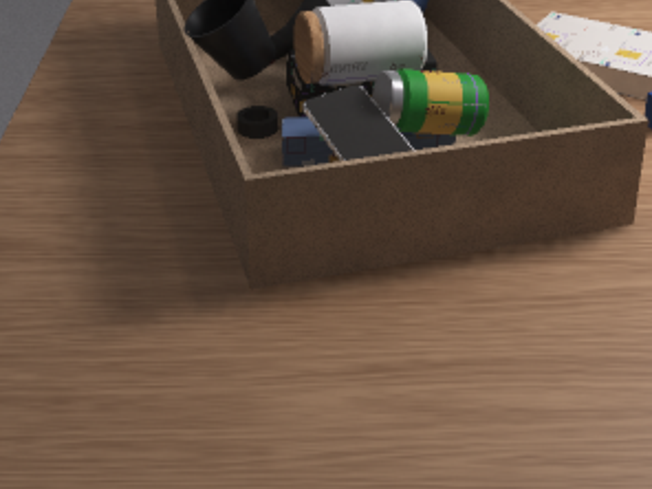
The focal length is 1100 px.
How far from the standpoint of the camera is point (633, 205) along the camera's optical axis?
1.12m

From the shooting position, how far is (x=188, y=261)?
3.570 feet

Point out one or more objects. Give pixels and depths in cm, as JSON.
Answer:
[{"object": "cup", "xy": [236, 38], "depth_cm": 123.9}, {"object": "book", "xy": [622, 53], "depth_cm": 140.5}, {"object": "jar", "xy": [432, 102], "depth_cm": 115.5}]

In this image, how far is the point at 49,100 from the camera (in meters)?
1.38

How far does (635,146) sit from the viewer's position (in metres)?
1.08

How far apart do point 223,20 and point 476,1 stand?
33.6 cm

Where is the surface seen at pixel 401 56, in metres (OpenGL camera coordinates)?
(0.087, 0.214, -1.236)

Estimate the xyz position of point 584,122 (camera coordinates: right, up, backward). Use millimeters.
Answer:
(277, 132, -1180)

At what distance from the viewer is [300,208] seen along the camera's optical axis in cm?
101.4

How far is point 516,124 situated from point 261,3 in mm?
430

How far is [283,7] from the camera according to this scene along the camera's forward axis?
153.9cm

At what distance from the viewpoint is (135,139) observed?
129.5cm

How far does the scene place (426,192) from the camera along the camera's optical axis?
3.425ft
